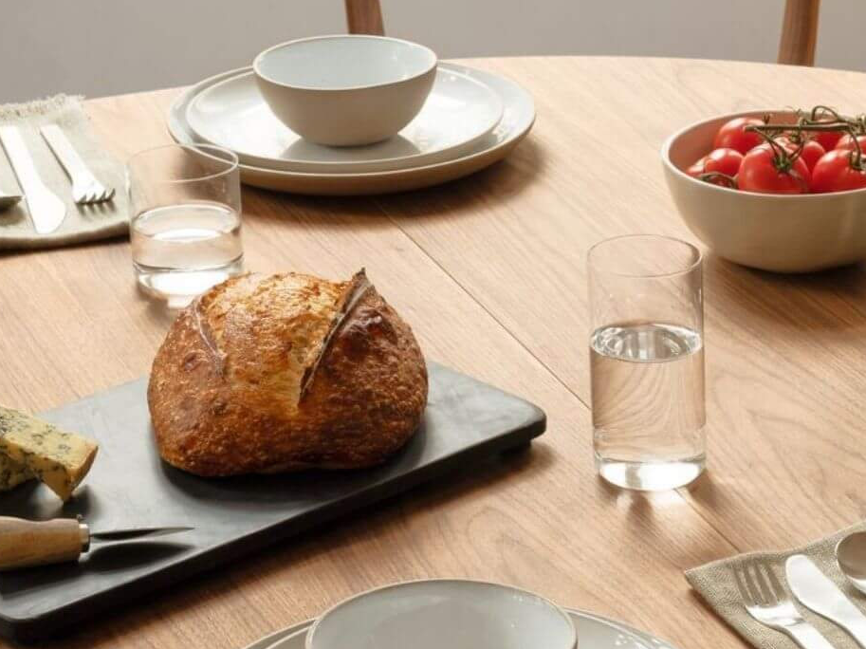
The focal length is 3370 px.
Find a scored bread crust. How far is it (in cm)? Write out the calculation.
Location: (285, 378)
Endpoints: (147, 395), (424, 361)
Size in pixels = sqrt((424 - 147)**2 + (395 - 361)**2) = 279 px
Physical size ~ 16.5 cm
Depth = focal length * physical size / size in pixels = 3370 * 16.5 / 279 = 199.3 cm
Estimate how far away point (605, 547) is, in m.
1.957
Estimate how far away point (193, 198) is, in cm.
227.0
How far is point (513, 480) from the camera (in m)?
2.033
